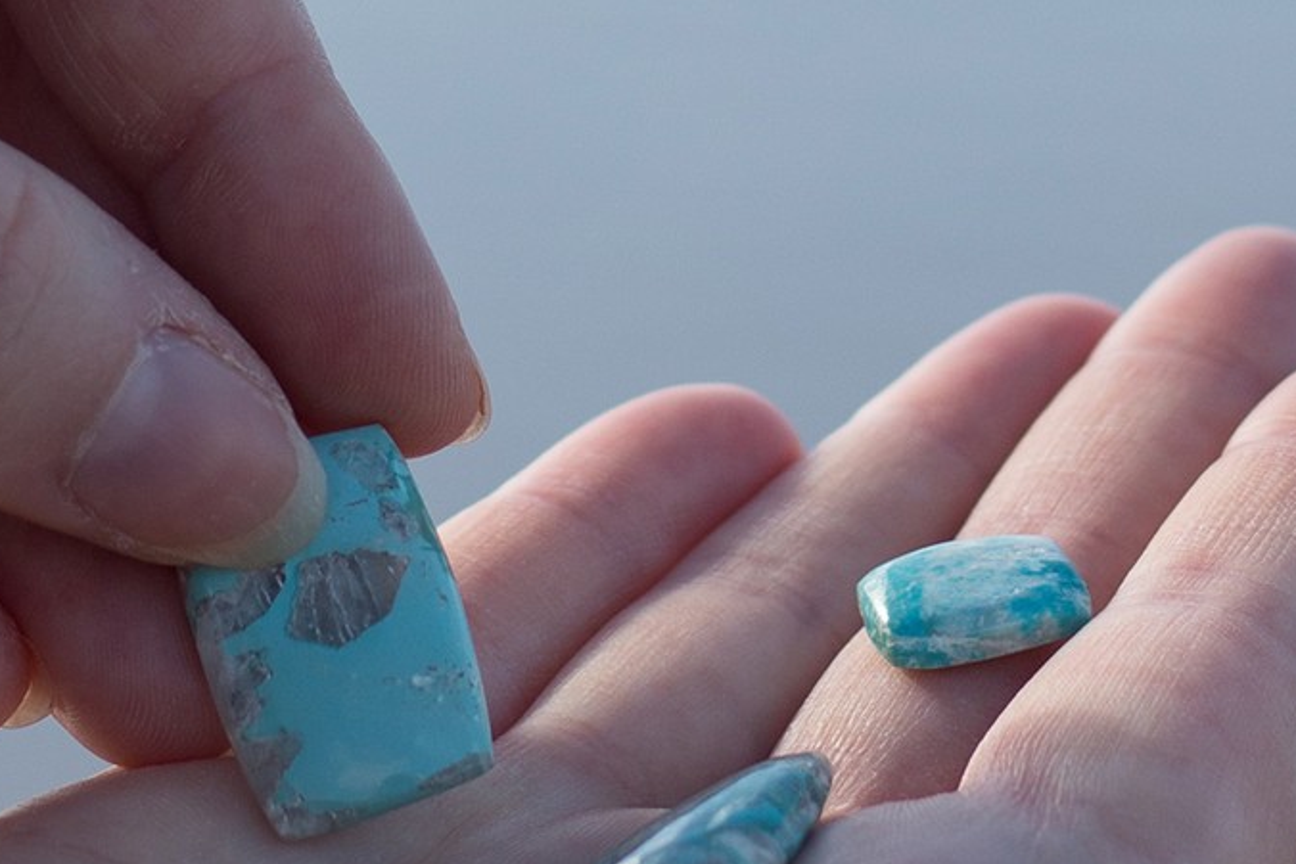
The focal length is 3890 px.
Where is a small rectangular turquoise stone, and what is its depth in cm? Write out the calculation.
Position in the image: (347, 656)
Endpoints: (336, 828), (363, 426)
Span in pixels = sqrt((363 - 336)^2 + (828 - 426)^2) = 403 px
Physical span: about 3.0 cm
Distance = focal length * physical span / span in pixels = 3890 * 3.0 / 403 = 29.0 cm
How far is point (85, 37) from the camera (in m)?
0.310
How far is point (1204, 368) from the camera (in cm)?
34.1
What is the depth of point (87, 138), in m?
0.320
